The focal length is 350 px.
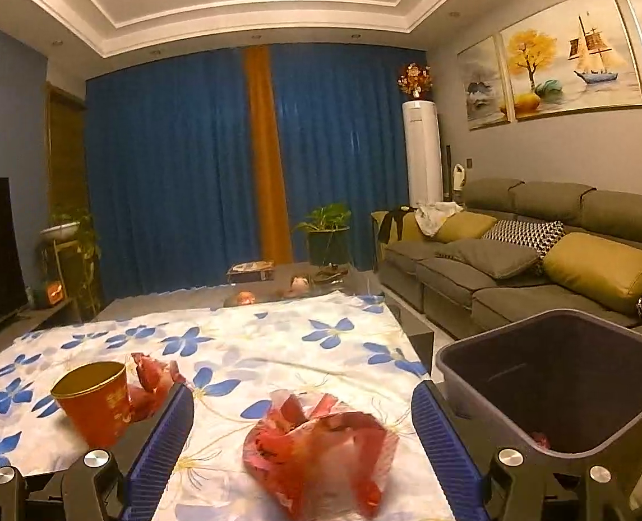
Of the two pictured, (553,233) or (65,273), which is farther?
(65,273)

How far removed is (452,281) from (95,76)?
12.447 feet

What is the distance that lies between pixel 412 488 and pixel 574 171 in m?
2.34

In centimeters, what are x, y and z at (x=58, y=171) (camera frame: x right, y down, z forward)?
(-224.4, -86.2, 230.7)

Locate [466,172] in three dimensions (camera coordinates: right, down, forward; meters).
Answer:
(1.415, -0.882, 3.114)

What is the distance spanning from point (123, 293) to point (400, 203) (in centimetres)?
300.6

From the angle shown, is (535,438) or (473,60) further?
(473,60)

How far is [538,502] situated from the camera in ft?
0.17

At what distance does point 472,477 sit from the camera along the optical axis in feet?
0.21

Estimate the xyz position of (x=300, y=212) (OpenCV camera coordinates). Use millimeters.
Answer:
(-193, -468, 3355)

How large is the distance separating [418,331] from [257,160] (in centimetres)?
260.5

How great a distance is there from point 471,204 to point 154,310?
2847mm

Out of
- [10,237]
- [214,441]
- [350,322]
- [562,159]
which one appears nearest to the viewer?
[214,441]

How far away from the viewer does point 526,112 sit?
2.10 metres

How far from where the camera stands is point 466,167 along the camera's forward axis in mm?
3091

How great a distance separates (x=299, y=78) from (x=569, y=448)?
139.50 inches

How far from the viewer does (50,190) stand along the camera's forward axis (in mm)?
2161

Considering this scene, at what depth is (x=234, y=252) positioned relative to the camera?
3298mm

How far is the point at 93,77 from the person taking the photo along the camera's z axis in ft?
8.91

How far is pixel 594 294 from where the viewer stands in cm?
121.1

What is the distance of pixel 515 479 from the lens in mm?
58

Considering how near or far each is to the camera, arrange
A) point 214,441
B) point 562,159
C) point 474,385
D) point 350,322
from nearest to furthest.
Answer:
point 214,441 < point 474,385 < point 350,322 < point 562,159

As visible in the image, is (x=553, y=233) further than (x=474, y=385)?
Yes
